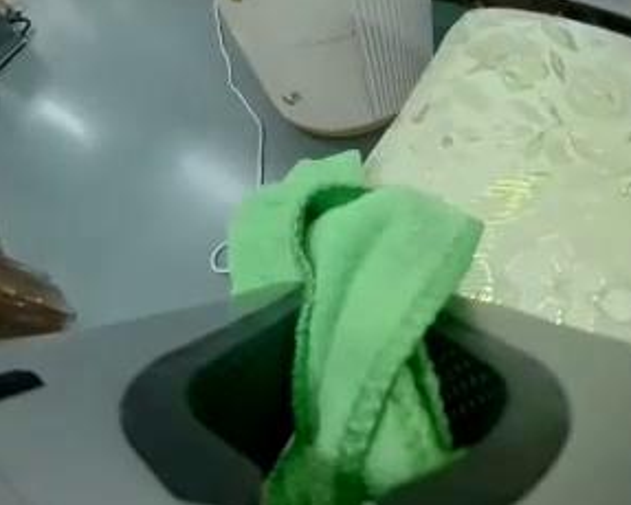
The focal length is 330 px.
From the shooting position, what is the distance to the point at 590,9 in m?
0.462

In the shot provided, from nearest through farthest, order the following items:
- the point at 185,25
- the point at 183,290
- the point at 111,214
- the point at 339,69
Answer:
1. the point at 339,69
2. the point at 183,290
3. the point at 111,214
4. the point at 185,25

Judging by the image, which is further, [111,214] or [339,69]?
[111,214]

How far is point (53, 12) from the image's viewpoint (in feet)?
4.783

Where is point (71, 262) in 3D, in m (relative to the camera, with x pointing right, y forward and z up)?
(-0.594, 0.761, -0.061)

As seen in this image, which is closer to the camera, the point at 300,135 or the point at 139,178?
the point at 300,135

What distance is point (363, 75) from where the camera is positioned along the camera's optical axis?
0.489 metres

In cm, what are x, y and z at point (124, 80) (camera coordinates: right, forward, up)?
(-65.7, 92.9, 52.0)

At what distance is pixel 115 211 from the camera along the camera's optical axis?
0.762 metres

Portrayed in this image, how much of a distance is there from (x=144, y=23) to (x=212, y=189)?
928mm

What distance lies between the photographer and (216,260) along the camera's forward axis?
650 millimetres

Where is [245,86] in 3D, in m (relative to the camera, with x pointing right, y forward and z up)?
(-0.190, 0.768, 0.410)

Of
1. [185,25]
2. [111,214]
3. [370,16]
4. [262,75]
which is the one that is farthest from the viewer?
[185,25]

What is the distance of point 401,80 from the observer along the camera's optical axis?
53.4 cm

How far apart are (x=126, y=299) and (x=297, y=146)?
485mm

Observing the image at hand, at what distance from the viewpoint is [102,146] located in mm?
854

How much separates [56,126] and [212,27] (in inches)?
26.15

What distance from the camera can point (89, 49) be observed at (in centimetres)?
109.4

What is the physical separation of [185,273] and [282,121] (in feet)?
1.245

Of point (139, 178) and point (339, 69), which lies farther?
point (139, 178)

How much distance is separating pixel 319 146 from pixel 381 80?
204 mm

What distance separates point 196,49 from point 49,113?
26.41 inches

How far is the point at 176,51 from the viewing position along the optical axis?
89.7 cm
